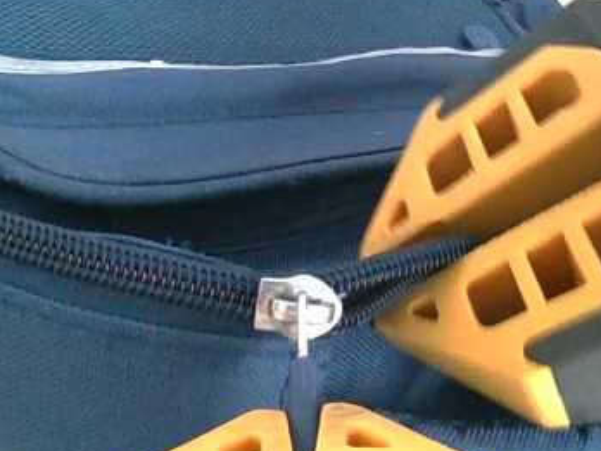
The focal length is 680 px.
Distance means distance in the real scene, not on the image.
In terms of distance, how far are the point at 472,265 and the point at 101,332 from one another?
0.067m

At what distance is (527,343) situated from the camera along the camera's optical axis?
0.112 metres

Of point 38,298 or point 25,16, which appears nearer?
point 38,298

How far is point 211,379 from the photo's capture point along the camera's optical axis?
11.9cm

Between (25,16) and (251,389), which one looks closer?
(251,389)

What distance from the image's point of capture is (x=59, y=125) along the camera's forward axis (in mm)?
152

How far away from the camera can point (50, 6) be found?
0.561ft

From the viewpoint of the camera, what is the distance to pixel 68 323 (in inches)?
4.51

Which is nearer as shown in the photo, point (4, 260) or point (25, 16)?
point (4, 260)

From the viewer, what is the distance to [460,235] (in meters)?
0.135

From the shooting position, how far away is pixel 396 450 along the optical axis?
0.077 meters

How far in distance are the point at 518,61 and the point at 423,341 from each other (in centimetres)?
5.8

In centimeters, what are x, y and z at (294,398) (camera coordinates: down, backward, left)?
(2.3, -8.9, 0.1)

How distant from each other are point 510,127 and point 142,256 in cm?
7.7

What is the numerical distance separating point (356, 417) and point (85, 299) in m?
0.051

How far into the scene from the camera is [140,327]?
0.113m

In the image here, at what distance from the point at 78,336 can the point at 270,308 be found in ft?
0.118

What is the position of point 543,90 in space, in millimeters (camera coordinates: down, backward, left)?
(-26, -131, -47)

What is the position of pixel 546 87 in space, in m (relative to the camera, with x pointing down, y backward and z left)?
(-0.027, -0.130, -0.048)

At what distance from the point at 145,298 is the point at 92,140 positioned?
56 millimetres

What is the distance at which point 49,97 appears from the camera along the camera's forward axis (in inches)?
6.06
